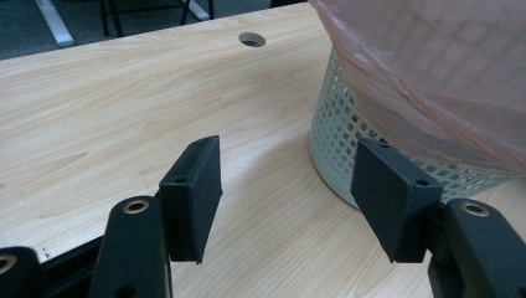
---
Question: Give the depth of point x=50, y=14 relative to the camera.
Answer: Measured from the camera, point x=50, y=14 is 1372 mm away.

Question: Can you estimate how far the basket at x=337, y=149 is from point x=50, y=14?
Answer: Point x=50, y=14 and the basket at x=337, y=149 sit about 1748 mm from each other.

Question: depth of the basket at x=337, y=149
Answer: The camera sees the basket at x=337, y=149 at a depth of 271 mm.

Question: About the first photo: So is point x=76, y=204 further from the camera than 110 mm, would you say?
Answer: yes

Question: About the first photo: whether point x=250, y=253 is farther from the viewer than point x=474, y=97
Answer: yes

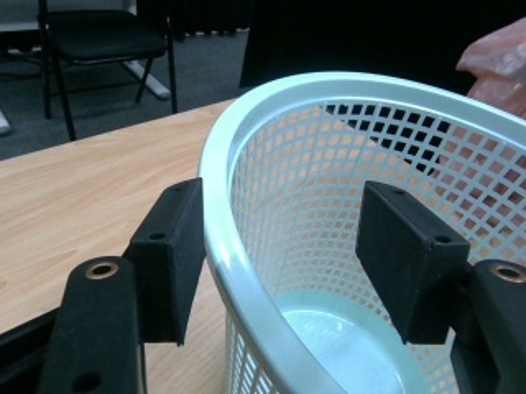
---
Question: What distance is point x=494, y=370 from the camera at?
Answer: From where the picture was taken, point x=494, y=370 is about 66 mm away.

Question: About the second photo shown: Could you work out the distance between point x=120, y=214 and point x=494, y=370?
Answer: The 3D distance between point x=120, y=214 and point x=494, y=370 comes to 443 mm.

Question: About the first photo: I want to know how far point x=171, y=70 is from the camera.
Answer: The depth of point x=171, y=70 is 398 mm.

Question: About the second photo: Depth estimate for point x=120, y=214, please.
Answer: Looking through the camera, point x=120, y=214 is about 449 mm away.

